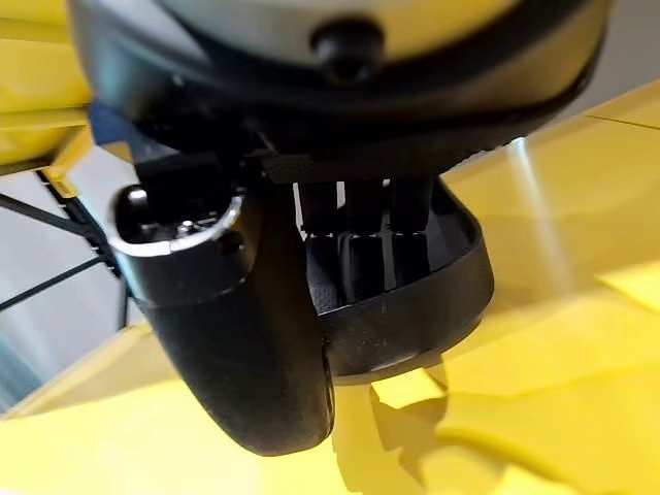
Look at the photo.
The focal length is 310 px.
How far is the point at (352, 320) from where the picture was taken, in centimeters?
About 9.9 cm
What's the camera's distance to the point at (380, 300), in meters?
About 0.099 m
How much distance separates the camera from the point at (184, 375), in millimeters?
About 70 mm
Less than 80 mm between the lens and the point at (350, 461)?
No
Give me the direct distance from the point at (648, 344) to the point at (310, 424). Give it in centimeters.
About 13.8 cm
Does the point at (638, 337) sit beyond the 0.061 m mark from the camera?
Yes
